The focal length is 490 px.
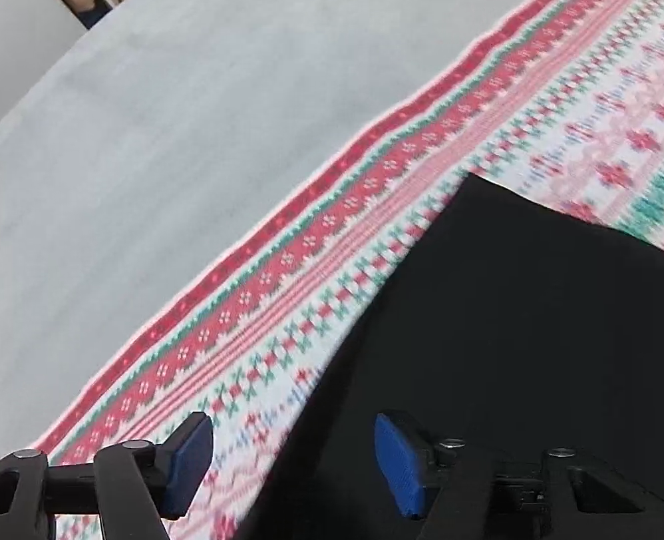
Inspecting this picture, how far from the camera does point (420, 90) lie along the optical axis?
0.251 m

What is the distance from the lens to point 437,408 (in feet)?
0.517

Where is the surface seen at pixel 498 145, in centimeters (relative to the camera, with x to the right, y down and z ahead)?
(7.5, -5.6, 20.9)

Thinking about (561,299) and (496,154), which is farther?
(496,154)

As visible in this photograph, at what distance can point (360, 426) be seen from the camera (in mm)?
166

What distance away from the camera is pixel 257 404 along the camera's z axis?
7.51 inches

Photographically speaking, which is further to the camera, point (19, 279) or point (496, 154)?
point (19, 279)

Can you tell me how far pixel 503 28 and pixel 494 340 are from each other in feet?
0.634

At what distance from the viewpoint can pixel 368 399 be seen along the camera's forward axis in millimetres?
171

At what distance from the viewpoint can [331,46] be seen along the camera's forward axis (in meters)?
0.315

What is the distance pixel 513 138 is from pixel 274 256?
0.406ft

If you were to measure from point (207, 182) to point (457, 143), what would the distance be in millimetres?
150

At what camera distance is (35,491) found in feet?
0.217

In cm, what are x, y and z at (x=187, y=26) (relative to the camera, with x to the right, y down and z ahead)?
(-15.2, -26.9, 48.0)

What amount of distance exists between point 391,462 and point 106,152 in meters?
0.383

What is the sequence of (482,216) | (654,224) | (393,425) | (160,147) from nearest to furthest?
(393,425), (654,224), (482,216), (160,147)

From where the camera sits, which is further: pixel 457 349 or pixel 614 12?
pixel 614 12

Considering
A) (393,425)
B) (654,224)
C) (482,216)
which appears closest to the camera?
(393,425)

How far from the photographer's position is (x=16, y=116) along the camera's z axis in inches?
28.31

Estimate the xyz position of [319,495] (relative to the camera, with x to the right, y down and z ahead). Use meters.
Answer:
(-0.004, 0.077, 0.158)

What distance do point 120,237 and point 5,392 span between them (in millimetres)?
136

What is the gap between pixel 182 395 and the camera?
209 millimetres

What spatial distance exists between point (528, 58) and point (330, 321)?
173 millimetres
